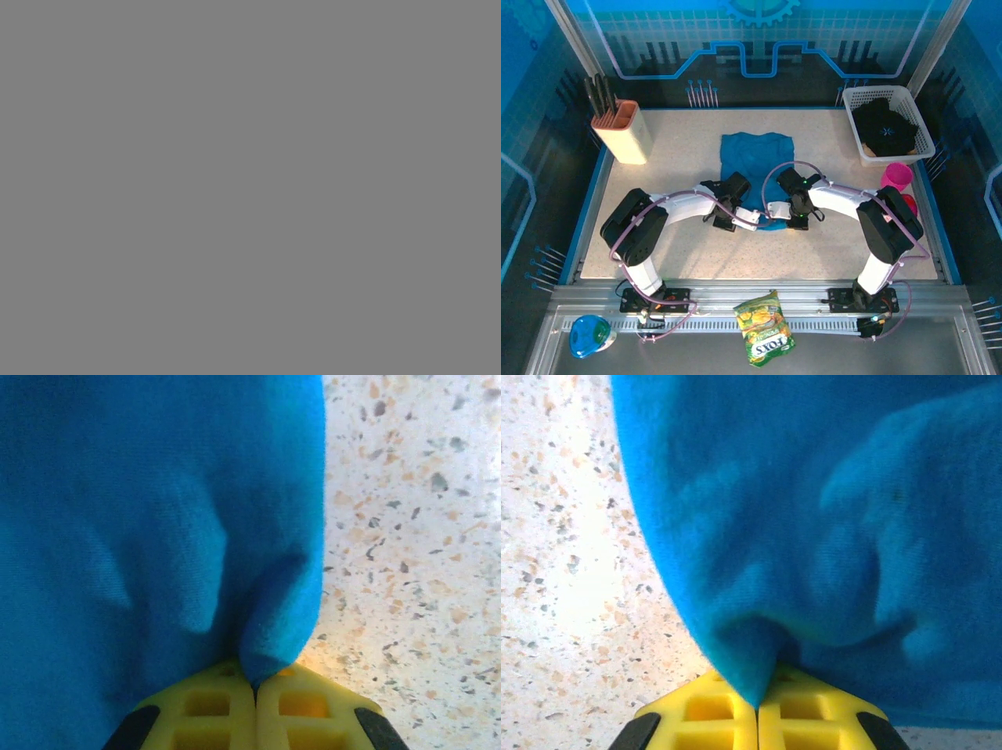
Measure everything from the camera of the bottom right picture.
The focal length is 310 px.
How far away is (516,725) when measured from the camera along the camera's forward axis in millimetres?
103

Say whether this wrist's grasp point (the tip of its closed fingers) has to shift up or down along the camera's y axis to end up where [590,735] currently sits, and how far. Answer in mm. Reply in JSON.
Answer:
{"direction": "down", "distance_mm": 25}

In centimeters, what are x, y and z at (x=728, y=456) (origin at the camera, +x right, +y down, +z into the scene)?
(-0.6, -2.6, 7.3)

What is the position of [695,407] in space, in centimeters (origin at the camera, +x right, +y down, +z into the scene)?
(-1.3, -3.6, 6.9)

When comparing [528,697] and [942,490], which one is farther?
[528,697]

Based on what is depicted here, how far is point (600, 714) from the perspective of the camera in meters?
0.103

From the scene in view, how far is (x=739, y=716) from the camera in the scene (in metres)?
0.062

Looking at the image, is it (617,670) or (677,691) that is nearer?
(677,691)

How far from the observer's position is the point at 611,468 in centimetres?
7.9

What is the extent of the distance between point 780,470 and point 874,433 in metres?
0.026

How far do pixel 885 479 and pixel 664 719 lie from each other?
0.246 ft

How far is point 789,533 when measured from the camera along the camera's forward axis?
0.259ft

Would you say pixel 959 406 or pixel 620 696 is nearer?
pixel 959 406

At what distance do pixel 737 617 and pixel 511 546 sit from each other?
6.8cm

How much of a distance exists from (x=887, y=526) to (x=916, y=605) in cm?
2.3

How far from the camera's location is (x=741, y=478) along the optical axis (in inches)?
2.91

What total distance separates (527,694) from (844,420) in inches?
5.02

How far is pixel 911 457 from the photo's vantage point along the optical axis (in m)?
0.076

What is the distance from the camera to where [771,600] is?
0.240 ft

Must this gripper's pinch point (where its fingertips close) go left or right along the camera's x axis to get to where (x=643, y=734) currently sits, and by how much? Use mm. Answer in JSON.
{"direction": "left", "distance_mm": 22}

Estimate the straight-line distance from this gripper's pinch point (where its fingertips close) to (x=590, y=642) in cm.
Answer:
5.3

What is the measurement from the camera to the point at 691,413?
0.069 meters

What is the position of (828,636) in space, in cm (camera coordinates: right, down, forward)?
(2.1, 2.0, 8.4)

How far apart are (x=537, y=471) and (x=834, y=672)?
9.8 cm

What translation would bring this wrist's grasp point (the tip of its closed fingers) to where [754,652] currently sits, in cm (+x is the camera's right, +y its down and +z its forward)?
(-0.1, -1.4, -2.1)
